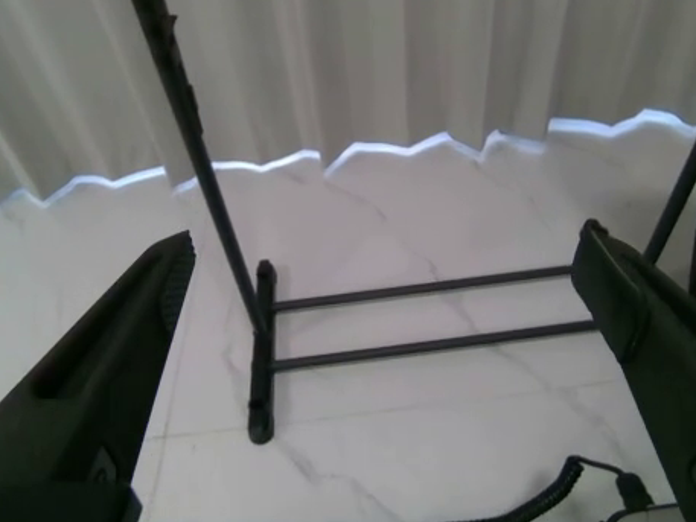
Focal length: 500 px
the point at (60, 216) depth estimate:
52 in.
the point at (459, 200) depth estimate:
49 in.
the point at (344, 254) depth estimate:
44 in.
the point at (649, 142) depth estimate:
53 in.
the point at (561, 312) depth estimate:
38 in.
the point at (70, 267) depth estimate:
46 in.
estimated depth of the point at (670, 213):
32 in.
real distance the point at (70, 267) to the point at (459, 200):
38 in.
